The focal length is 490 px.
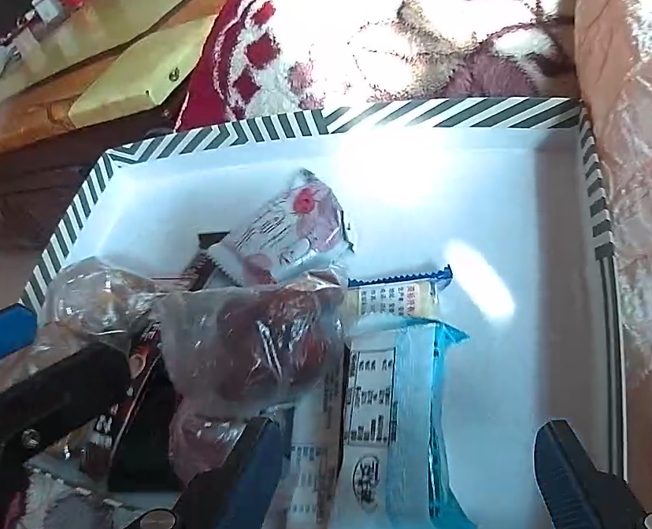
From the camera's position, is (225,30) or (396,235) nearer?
(396,235)

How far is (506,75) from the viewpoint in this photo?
24.9 centimetres

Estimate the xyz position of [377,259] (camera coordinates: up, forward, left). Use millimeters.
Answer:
(3, 231, -24)

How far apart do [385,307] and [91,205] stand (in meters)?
0.241

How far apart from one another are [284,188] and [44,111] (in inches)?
19.73

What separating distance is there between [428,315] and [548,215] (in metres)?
0.084

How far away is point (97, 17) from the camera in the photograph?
89.8cm

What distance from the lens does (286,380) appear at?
0.538 feet

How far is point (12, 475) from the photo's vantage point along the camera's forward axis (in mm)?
90

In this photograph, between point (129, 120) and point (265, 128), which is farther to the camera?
point (129, 120)

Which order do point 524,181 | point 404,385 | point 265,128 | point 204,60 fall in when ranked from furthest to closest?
point 204,60
point 265,128
point 524,181
point 404,385

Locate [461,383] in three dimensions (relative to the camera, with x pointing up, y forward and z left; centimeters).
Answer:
(-4.6, 18.0, -5.3)

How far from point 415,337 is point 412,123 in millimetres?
145

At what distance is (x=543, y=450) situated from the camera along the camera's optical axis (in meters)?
0.096

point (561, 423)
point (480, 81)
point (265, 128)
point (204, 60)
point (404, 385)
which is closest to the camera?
point (561, 423)

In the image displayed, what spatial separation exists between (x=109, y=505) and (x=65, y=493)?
0.039 meters

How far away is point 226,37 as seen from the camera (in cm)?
36.1

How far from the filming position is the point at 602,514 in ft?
0.217

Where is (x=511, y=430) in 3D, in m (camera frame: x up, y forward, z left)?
(-0.061, 0.162, -0.067)

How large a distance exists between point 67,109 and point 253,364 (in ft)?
1.715

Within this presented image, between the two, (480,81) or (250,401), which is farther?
(480,81)

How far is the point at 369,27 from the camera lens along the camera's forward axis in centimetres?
28.9

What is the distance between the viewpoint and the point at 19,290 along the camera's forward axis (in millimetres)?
1149
